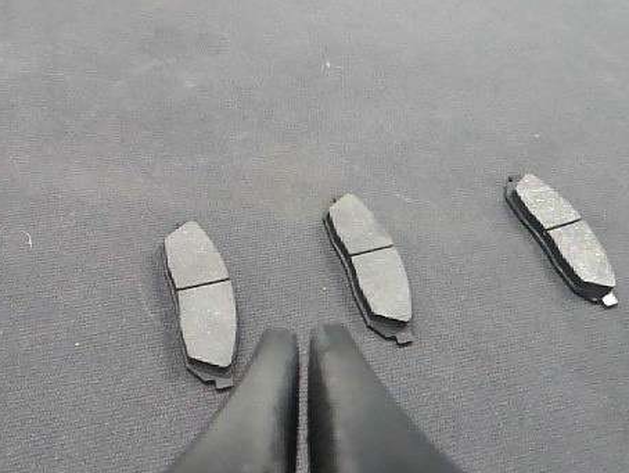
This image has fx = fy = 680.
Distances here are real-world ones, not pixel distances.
If I drew a straight line from the spot at (x=401, y=27) to the spot at (x=485, y=240), how long would it be? A rough figure will do.
=> Around 10 in
how far is it the spot at (x=330, y=143) to the spot at (x=137, y=218)
A rough figure will do.
=> Around 6 in
Estimate how far from the lens the spot at (x=330, y=143) is. A rough figure will do.
=> Around 20 in
Find the distance between the spot at (x=154, y=389) and the spot at (x=388, y=469). A rough figure will do.
=> Around 13 in
The spot at (x=485, y=240) or the spot at (x=401, y=27), farther from camera?
=> The spot at (x=401, y=27)
Report the depth value at the spot at (x=154, y=389). A rough figure will do.
=> Around 15 in
The spot at (x=137, y=218) — depth? A rough figure will do.
=> Around 17 in
Which lies at the greater depth: the spot at (x=388, y=469) or the spot at (x=4, y=147)?
=> The spot at (x=4, y=147)
